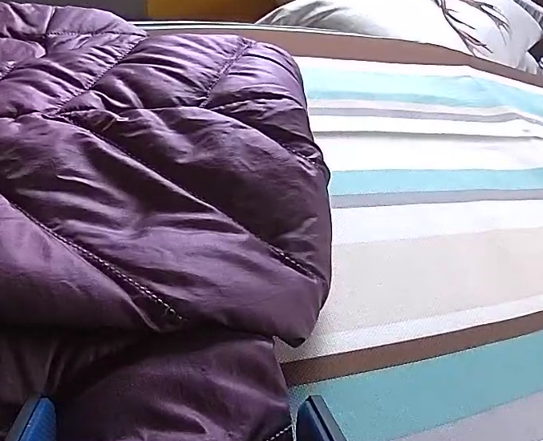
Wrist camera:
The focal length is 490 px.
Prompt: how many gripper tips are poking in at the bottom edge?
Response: two

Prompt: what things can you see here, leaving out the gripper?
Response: a purple quilted jacket, a striped bedspread and a pale patterned pillow

Prompt: Give me the range from the camera to the point at (456,171). (Unit: m) A rough figure will do.
Response: around 0.24 metres

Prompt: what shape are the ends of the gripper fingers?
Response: they're narrow with rounded tips.

Prompt: camera to the striped bedspread at (537,260) distance pls
(Unit: m) A rough figure will do.
Response: around 0.20 metres

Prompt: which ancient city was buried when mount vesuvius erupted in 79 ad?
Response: pompeii was buried by that eruption, along with nearby towns like herculaneum.

